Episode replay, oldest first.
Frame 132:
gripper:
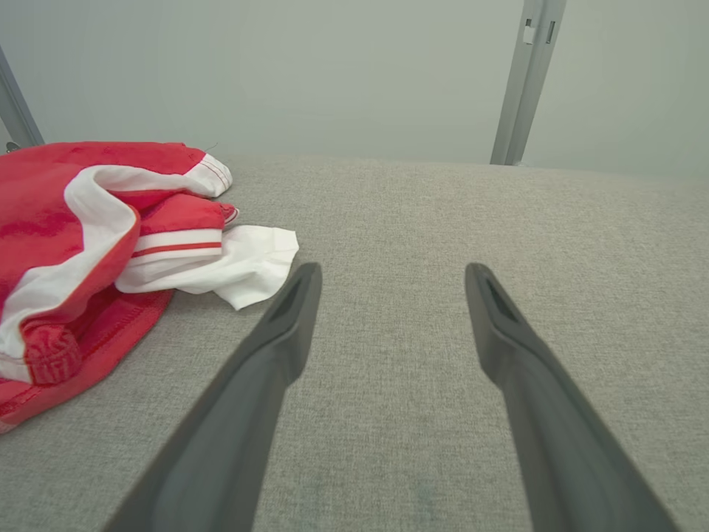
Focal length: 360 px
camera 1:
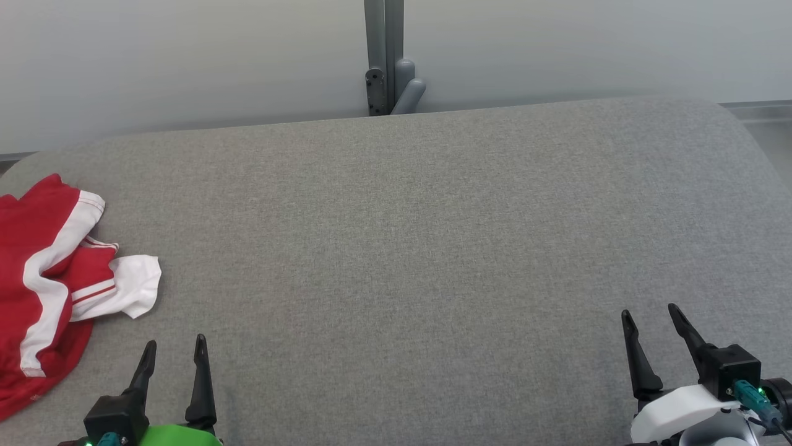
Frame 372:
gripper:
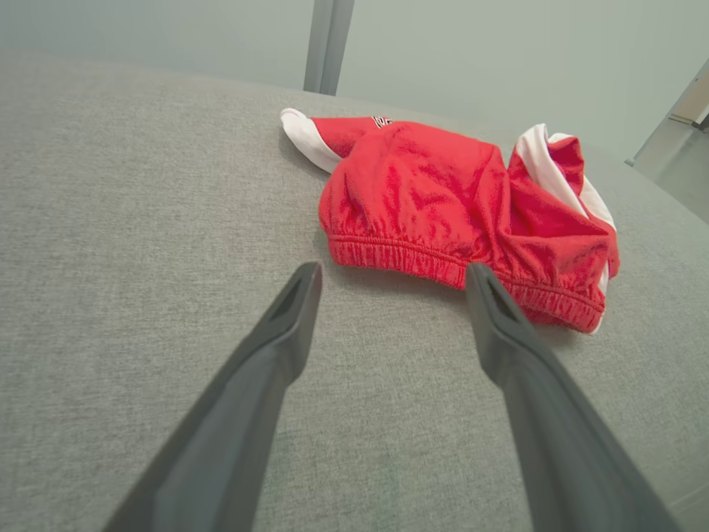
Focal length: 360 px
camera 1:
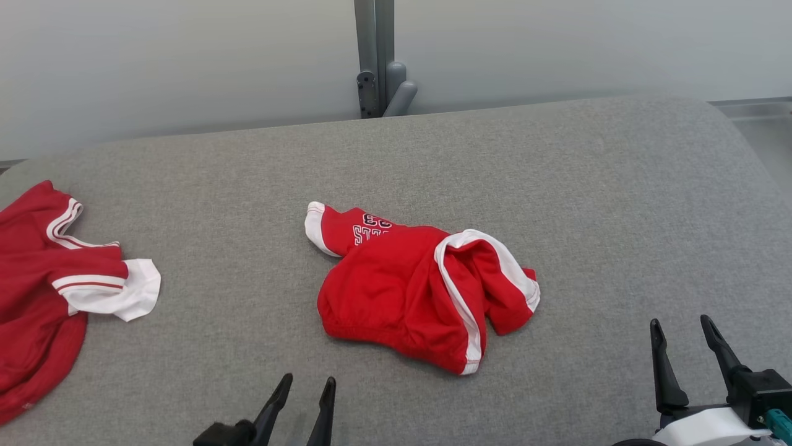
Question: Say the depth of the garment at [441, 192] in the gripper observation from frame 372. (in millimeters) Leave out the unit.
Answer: 216

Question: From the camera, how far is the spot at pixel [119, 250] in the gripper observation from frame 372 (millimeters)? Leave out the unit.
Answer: 187

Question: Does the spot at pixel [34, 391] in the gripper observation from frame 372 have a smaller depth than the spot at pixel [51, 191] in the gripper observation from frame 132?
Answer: Yes

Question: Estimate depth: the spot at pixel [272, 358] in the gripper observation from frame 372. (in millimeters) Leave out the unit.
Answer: 79

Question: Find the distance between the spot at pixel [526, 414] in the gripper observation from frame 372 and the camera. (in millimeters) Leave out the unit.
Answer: 70

